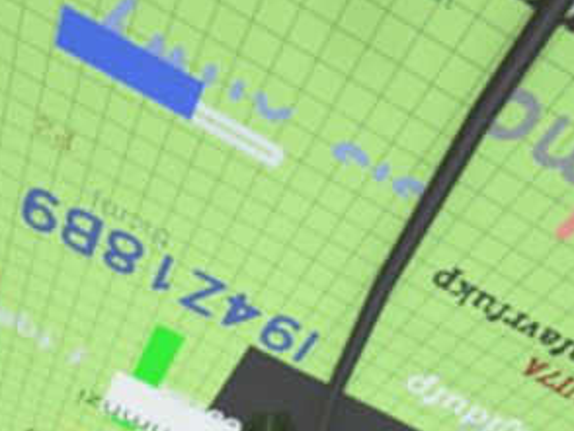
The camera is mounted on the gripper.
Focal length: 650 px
Question: Tell me the distance from the camera to point 86,158. No need to be exact. Write numbers in words.
Answer: two hundred millimetres

Question: Which is closer to where the photo was taken from, point 176,49 or point 184,367?
Answer: point 176,49

Question: Calculate the distance from point 184,367 to point 369,357. No need to be exact. Write numbers in words.
Answer: seventy-two millimetres

